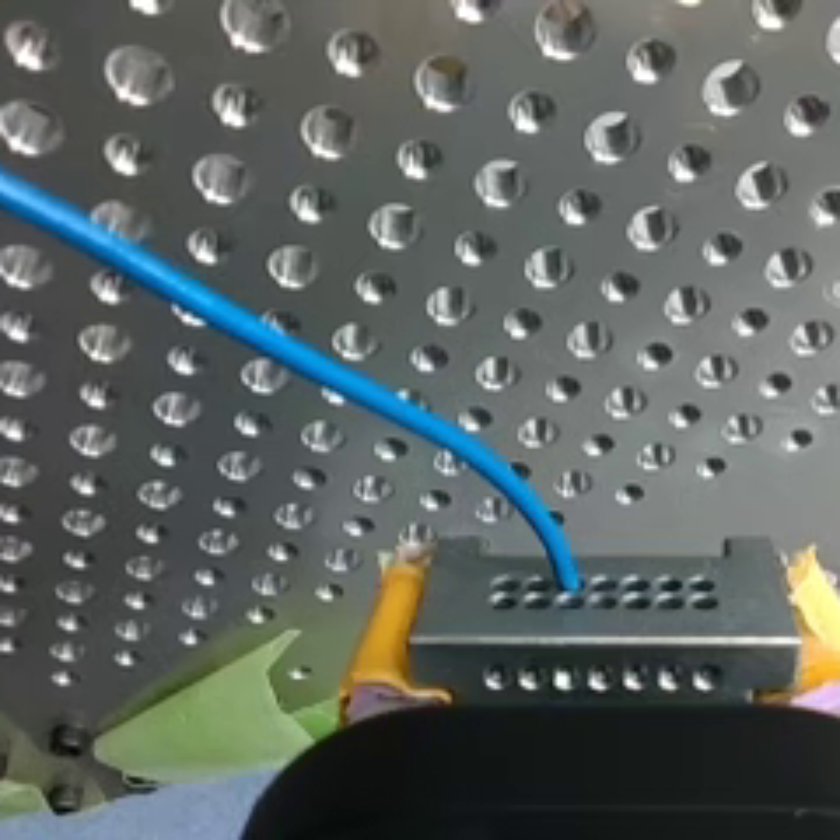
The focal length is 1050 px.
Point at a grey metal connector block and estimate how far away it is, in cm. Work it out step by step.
Pixel: (607, 645)
Edges: (418, 621), (792, 621)
Apparent span = 792 - 418 = 374 px
Actual span ≈ 4.0 cm
Distance = focal length * actual span / apparent span = 1050 * 4.0 / 374 = 11.2 cm
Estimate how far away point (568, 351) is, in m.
0.21
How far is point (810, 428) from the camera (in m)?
0.23
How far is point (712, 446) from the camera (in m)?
0.23
